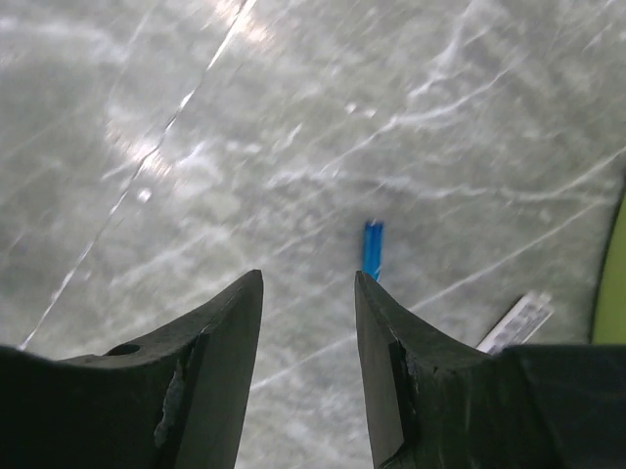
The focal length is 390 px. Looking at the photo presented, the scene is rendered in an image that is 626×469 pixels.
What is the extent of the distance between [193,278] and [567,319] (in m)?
0.24

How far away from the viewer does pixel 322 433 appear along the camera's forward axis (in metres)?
0.27

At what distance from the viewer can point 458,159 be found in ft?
0.70

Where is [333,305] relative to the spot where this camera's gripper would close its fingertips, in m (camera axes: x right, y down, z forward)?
(0.013, 0.027, 0.088)

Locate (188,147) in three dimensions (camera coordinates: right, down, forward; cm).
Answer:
(-7.0, -4.5, 20.4)

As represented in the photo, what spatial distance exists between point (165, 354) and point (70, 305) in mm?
201

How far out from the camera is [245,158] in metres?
0.21

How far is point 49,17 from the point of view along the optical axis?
0.18m

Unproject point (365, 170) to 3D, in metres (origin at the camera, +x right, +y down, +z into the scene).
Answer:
(0.025, -0.034, 0.212)

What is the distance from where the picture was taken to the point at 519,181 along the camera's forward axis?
219mm

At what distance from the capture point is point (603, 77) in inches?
7.99

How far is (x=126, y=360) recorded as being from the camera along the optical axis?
6.3 cm

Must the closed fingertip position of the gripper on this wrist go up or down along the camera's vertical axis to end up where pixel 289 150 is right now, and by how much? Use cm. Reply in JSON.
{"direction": "up", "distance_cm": 6.2}

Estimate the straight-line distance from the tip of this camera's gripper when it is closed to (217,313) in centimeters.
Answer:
5.5

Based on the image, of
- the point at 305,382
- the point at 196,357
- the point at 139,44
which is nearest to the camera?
the point at 196,357

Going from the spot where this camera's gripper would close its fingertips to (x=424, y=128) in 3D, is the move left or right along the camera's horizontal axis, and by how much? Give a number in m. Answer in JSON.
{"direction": "right", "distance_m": 0.062}

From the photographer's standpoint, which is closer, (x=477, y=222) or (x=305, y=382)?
(x=477, y=222)

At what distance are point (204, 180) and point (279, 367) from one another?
12.9 cm

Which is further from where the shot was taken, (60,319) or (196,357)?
(60,319)

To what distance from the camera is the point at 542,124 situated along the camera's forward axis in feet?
0.69

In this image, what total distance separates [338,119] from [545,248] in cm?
14.8

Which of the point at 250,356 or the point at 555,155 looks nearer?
the point at 250,356

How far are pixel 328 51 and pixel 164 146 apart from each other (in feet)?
0.32

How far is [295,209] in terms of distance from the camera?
0.22 meters

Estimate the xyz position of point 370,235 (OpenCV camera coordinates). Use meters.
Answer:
(0.029, 0.002, 0.223)

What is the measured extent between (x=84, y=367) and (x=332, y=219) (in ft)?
0.60

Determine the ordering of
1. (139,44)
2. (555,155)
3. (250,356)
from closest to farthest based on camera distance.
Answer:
1. (250,356)
2. (139,44)
3. (555,155)
